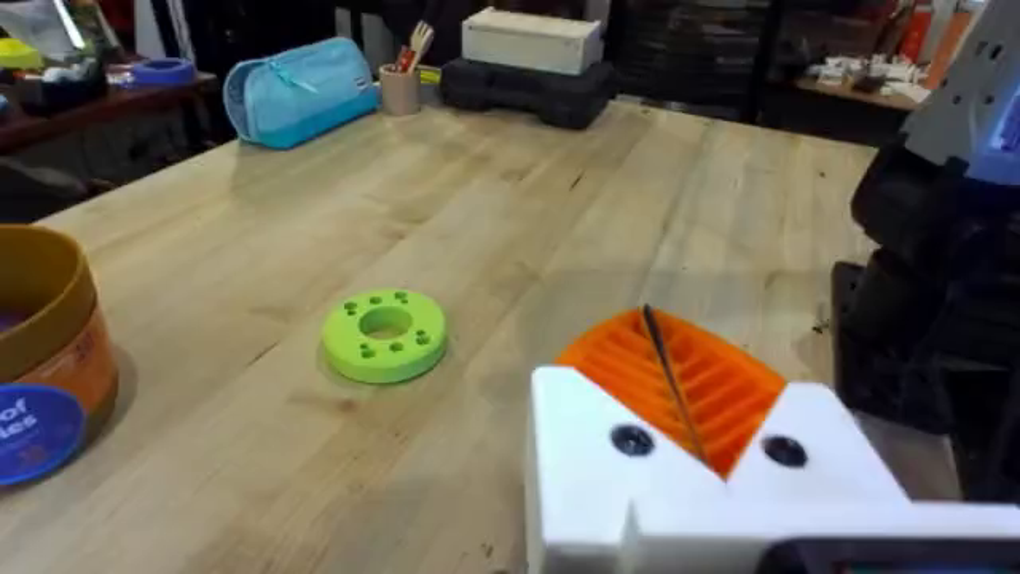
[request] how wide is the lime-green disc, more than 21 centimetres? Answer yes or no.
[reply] no
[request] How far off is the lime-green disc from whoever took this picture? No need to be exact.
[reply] 43 centimetres
